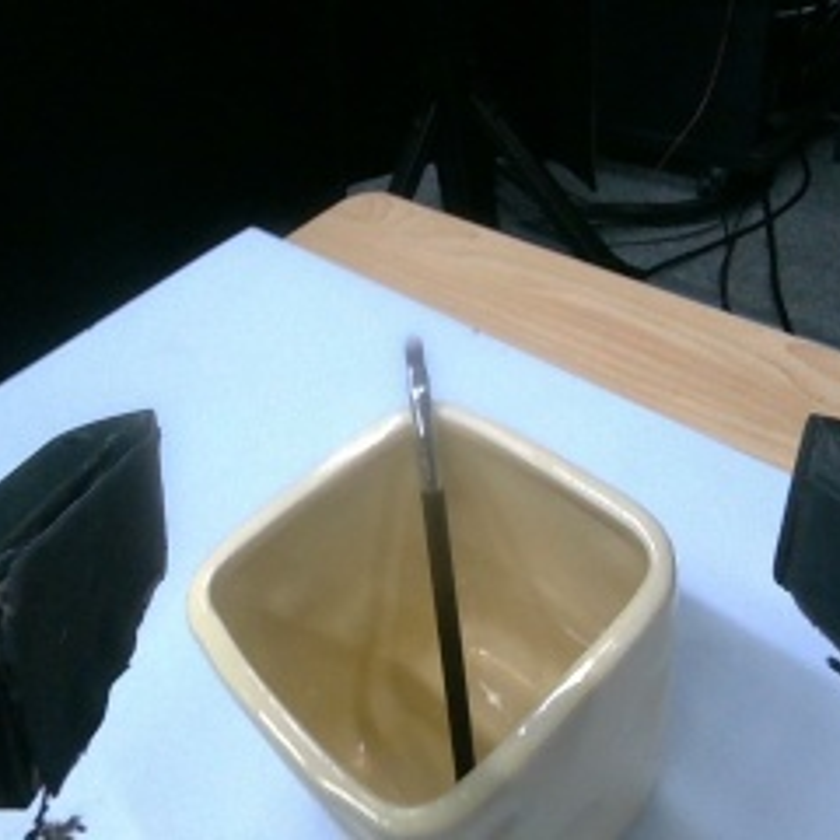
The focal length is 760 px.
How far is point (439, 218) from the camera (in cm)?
49.8
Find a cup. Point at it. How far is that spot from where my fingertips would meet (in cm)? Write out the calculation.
Where the fingertips would meet: at (454, 463), depth ≈ 11.2 cm
Cup: at (537, 712), depth ≈ 13.2 cm
Forward = object depth − fingertip depth = 13.2 − 11.2 = 2.0 cm
Right of the fingertips ≈ 1.6 cm
Down from the fingertips ≈ 4.4 cm
Total distance = √(forward² + right² + down²) = √(2.0² + 1.6² + 4.4²) = 5.1 cm
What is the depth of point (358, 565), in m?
0.203
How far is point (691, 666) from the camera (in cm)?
24.3
